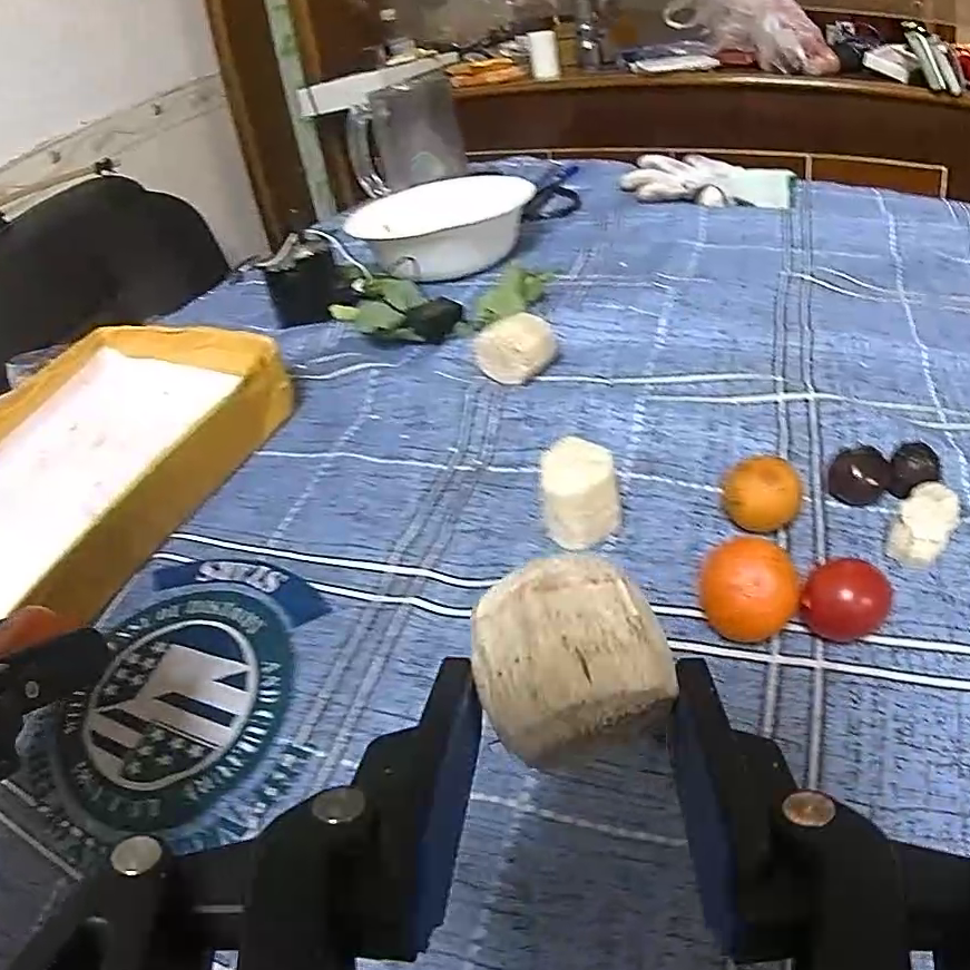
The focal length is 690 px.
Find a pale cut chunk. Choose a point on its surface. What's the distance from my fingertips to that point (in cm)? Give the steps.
Where the fingertips would meet: at (573, 696), depth ≈ 12.9 cm
Pale cut chunk: at (571, 660), depth ≈ 10.5 cm
Forward = object depth - fingertip depth = 10.5 - 12.9 = -2.4 cm
Right of the fingertips ≈ -0.1 cm
Down from the fingertips ≈ -1.3 cm
Total distance = √(forward² + right² + down²) = √((-2.4)² + (-0.1)² + (-1.3)²) = 2.7 cm
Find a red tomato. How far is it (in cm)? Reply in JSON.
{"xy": [845, 599], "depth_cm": 21.2}
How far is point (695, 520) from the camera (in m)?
0.278
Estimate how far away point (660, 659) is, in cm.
11.0
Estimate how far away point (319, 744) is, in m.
0.216
